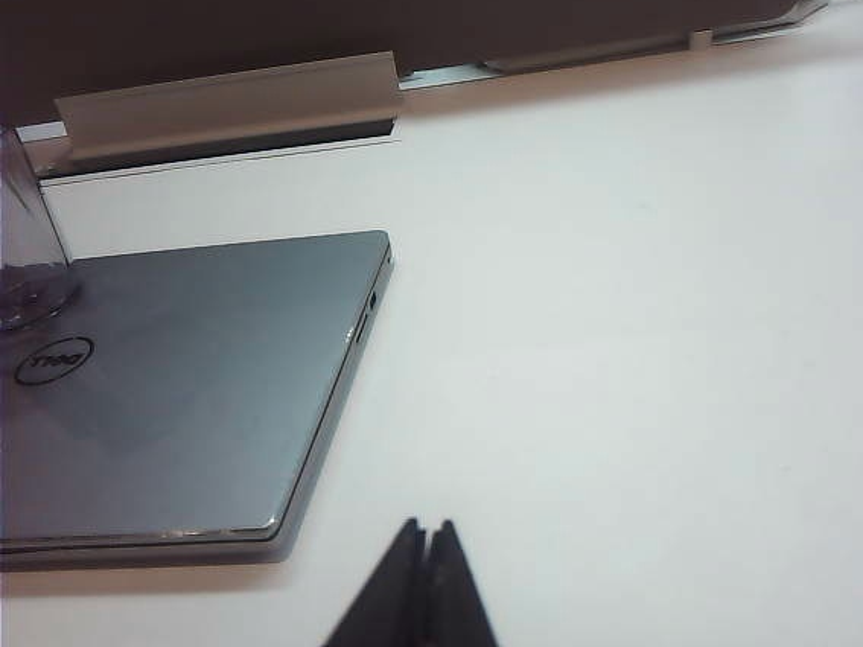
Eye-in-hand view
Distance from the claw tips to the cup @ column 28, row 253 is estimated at 391 mm.
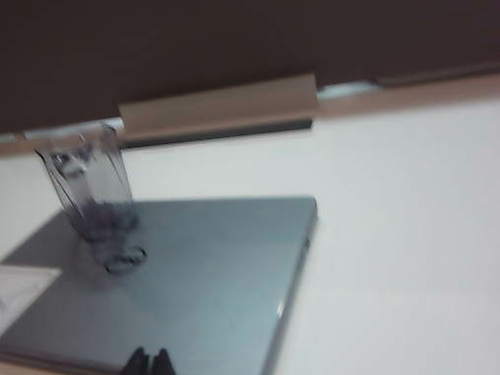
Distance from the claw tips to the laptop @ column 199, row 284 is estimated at 275 mm.
